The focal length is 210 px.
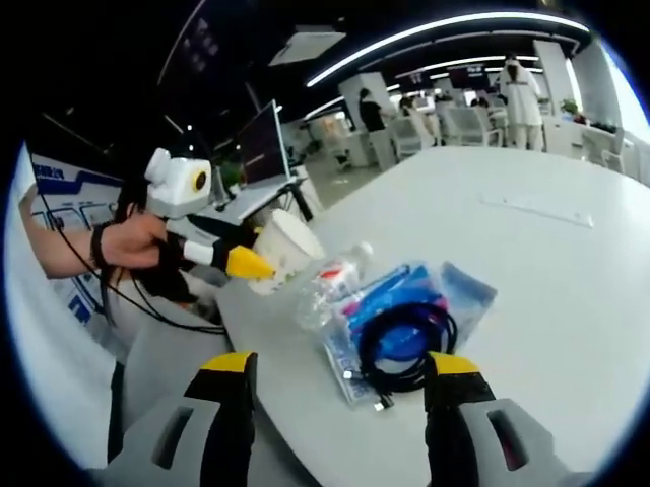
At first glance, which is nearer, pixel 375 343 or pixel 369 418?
pixel 369 418

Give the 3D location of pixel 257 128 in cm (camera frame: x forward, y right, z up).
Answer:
(56.6, -24.7, 39.8)

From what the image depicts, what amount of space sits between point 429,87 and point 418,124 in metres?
1.001

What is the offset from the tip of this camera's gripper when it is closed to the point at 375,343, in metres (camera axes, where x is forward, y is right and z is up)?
(0.103, 0.035, -0.048)

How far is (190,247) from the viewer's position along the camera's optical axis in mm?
180

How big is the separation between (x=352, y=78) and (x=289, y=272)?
4688 millimetres

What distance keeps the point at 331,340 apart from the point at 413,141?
281.8 cm

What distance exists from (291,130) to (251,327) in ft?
15.963

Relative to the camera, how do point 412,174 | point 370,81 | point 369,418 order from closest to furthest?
point 369,418, point 412,174, point 370,81

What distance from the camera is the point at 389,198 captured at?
597 millimetres

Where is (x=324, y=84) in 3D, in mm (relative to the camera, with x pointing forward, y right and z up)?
(3663, -239, 3731)

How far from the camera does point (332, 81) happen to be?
11.656ft

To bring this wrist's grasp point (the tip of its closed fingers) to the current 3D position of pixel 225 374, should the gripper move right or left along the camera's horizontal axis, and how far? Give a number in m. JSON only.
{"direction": "left", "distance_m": 0.061}

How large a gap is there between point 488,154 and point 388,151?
2.722 m

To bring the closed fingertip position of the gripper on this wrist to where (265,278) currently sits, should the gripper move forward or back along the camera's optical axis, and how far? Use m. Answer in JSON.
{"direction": "forward", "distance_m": 0.086}

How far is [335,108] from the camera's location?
3.868 metres

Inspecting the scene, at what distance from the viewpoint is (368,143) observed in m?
3.529

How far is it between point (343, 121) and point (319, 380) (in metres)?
4.803

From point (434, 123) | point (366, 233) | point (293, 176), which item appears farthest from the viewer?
point (434, 123)

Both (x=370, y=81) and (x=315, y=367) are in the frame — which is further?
(x=370, y=81)

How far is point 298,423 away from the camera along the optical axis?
0.189 m

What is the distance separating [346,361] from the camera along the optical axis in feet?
0.734

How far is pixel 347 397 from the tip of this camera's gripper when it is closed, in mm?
115

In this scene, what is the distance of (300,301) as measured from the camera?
0.371 metres

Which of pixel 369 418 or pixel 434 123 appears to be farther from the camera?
pixel 434 123

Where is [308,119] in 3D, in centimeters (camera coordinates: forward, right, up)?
(405.2, -59.7, 296.8)

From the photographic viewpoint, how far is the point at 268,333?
0.333 meters
